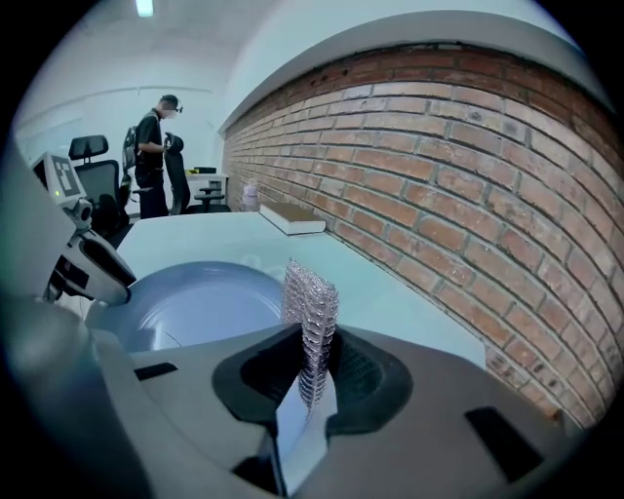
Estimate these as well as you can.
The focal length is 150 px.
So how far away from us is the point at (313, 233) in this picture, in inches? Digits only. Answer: 19.9
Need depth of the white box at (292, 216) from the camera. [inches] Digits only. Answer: 18.3
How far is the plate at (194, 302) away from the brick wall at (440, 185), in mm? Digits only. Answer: 521
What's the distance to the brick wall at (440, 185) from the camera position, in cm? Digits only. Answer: 27.0
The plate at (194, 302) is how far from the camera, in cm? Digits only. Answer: 16.5
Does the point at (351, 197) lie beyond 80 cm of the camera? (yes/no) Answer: No
